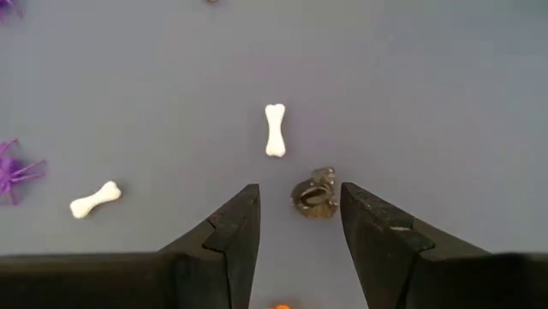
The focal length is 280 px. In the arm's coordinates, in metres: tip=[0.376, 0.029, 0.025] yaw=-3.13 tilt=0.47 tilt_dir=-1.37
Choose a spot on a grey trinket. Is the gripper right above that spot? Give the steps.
Grey trinket: at (314, 193)
Where the gripper would land: (300, 198)
Gap right in the image ≈ 0.006 m
Gap up in the image ≈ 0.002 m
Image right, in the arm's axes = (cos(yaw), sin(yaw)) = (cos(-3.13), sin(-3.13)) = (-1.000, -0.012)
Image up, in the arm's axes = (-sin(yaw), cos(yaw)) = (0.012, -1.000)
Move = gap right × image right + gap up × image up = 0.006 × (-1.000, -0.012) + 0.002 × (0.012, -1.000) = (-0.006, -0.002) m
Target = tip + move = (0.376, 0.029) + (-0.006, -0.002) = (0.370, 0.027) m
Length of the move = √((-0.006)² + (-0.002)²) = 0.006 m
Lined up (within 0.02 m)? 0.006 < 0.02, so yes
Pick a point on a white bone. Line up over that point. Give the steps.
White bone: at (274, 129)
Where the gripper would land: (300, 198)
Gap right in the image ≈ -0.013 m
Gap up in the image ≈ 0.032 m
Image right, in the arm's axes = (cos(yaw), sin(yaw)) = (cos(-3.13), sin(-3.13)) = (-1.000, -0.012)
Image up, in the arm's axes = (-sin(yaw), cos(yaw)) = (0.012, -1.000)
Move = gap right × image right + gap up × image up = -0.013 × (-1.000, -0.012) + 0.032 × (0.012, -1.000) = (0.013, -0.032) m
Target = tip + move = (0.376, 0.029) + (0.013, -0.032) = (0.389, -0.003) m
Length of the move = √(0.013² + (-0.032)²) = 0.035 m
Lined up before moving (within 0.02 m)? 0.035 ≥ 0.02, so no
